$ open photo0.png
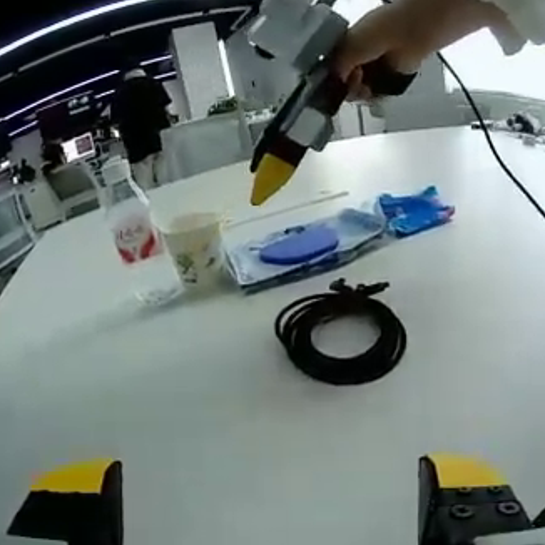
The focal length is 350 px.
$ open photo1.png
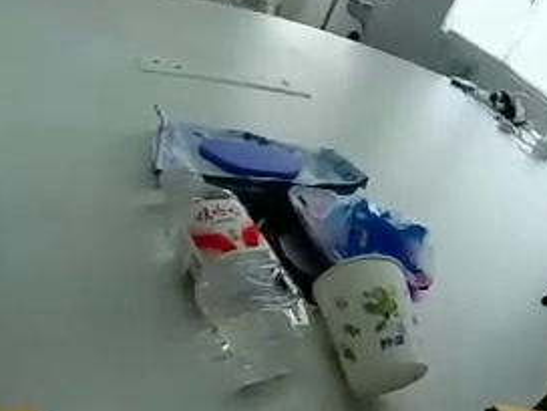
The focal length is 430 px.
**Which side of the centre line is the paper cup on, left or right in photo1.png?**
Right.

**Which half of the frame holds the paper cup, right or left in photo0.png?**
Left.

